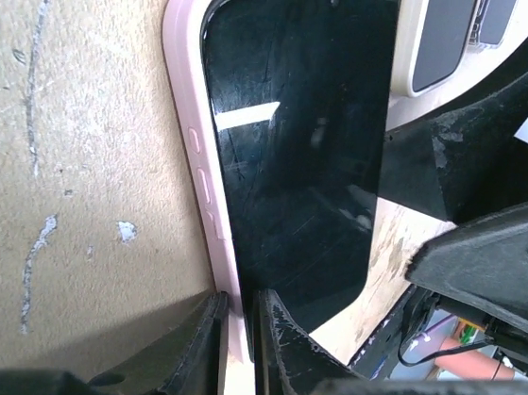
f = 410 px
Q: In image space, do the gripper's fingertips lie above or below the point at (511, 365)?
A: Above
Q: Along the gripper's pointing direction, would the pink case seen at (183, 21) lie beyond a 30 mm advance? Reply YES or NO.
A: NO
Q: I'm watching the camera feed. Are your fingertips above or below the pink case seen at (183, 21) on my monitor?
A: Below
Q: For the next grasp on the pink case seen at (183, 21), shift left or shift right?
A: Left
